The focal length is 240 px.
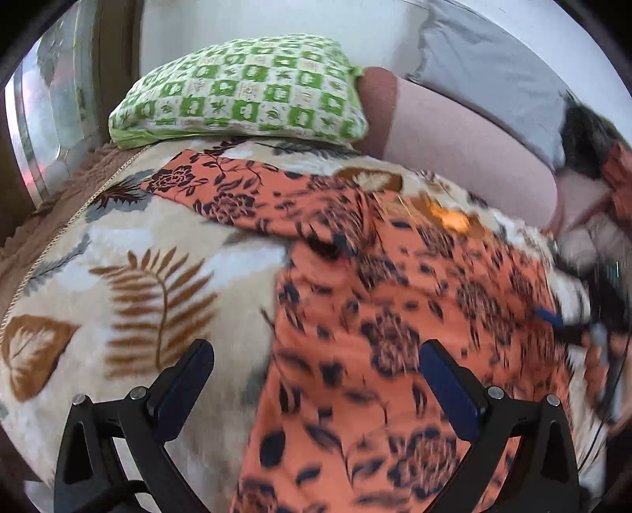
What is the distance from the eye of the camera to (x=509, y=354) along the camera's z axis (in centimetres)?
22.4

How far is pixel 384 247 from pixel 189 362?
10.06 inches

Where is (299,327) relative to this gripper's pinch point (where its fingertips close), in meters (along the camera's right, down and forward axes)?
(-0.012, 0.013, 0.066)

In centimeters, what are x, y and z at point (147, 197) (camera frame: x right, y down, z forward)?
(-23.9, -10.2, 27.5)

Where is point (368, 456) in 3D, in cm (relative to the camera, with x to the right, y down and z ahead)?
(4.0, 14.0, 13.8)

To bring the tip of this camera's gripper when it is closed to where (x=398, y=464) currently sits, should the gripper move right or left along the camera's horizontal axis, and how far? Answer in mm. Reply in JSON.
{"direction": "right", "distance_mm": 66}

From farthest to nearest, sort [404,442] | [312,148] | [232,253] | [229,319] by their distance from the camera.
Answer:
[312,148]
[232,253]
[229,319]
[404,442]

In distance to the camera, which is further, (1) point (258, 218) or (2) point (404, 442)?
(1) point (258, 218)

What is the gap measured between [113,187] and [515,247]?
778 millimetres

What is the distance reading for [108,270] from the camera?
0.193 meters

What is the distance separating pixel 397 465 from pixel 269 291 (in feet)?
0.635

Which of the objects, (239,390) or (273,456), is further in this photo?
(239,390)

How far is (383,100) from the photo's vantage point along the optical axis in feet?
1.470

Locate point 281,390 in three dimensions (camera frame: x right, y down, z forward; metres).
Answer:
(-0.024, 0.088, 0.160)

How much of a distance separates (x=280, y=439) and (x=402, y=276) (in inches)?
8.35

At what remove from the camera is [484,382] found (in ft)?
0.640

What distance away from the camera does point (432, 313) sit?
243 mm

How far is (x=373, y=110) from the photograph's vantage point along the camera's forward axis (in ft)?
1.507

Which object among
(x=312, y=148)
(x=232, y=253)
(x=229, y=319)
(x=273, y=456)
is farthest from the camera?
(x=312, y=148)

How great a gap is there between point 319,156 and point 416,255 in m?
0.246

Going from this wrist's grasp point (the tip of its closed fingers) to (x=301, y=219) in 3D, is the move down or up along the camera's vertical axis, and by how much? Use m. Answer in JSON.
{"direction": "up", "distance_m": 0.084}

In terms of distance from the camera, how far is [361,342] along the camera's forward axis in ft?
0.670

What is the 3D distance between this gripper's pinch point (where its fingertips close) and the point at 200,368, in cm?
6.4

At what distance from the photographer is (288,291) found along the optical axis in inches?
8.39

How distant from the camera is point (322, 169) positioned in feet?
1.250

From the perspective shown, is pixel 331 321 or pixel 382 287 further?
pixel 382 287

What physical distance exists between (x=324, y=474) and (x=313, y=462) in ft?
0.043
